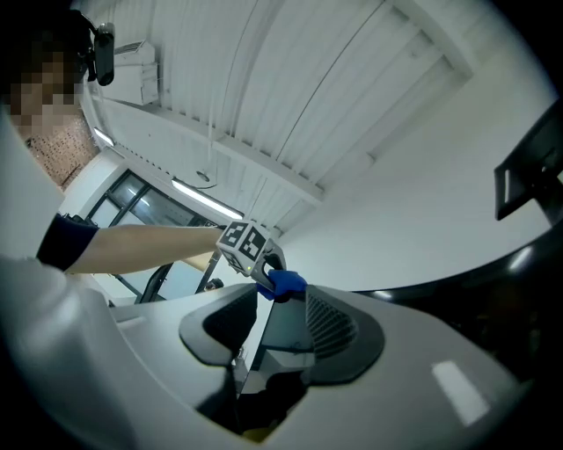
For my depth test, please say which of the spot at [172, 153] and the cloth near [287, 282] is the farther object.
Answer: spot at [172, 153]
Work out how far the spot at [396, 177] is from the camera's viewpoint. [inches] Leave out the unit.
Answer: 25.6
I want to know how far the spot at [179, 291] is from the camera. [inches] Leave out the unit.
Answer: 75.3
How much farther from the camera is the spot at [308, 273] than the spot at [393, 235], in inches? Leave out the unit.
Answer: 21.9
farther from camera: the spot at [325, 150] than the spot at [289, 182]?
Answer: No.
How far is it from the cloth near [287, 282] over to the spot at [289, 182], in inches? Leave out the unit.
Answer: 45.2
